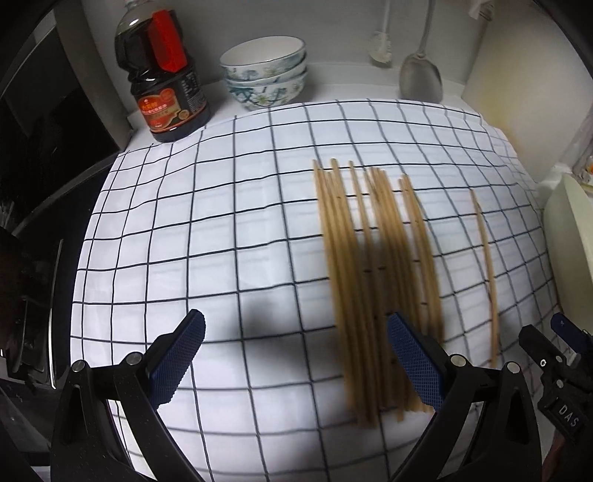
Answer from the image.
- Can you tell me which is farther away, the point at column 300, row 201 or the point at column 411, row 374?
= point at column 300, row 201
- Depth-wise, which is further back, the point at column 340, row 121 or the point at column 211, row 263?
= point at column 340, row 121
- Is the point at column 344, row 238 at a shallower depth than the point at column 206, row 324? Yes or no?
= No.
- Depth estimate for the point at column 182, row 87, please. Give it in cm. Leave out the unit.
= 21.3
- How far is the point at column 182, row 87 to the point at column 206, row 324 (cm)? Leave out the unit.
= 28.4
